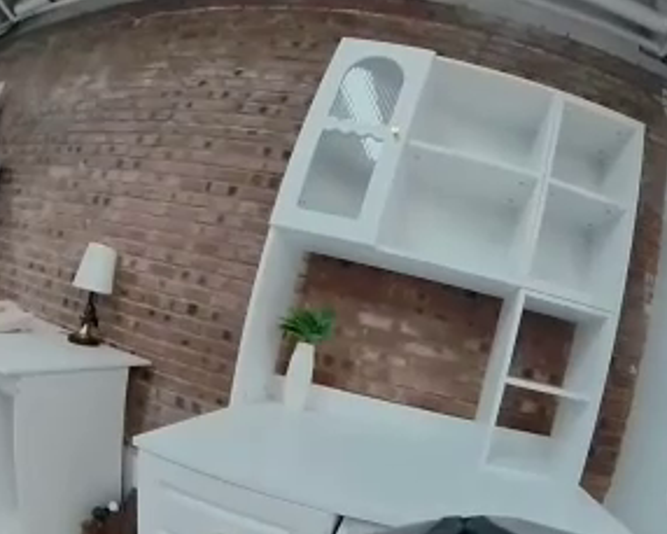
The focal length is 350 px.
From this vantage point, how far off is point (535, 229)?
It's 86.8 cm away.
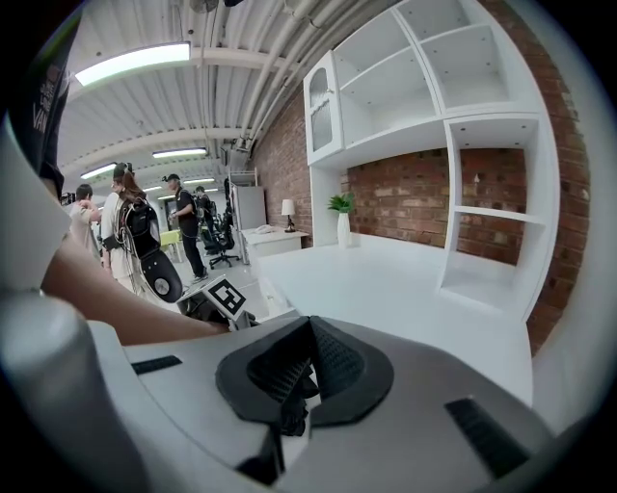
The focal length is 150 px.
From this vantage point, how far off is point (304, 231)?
It's 167.6 cm away.
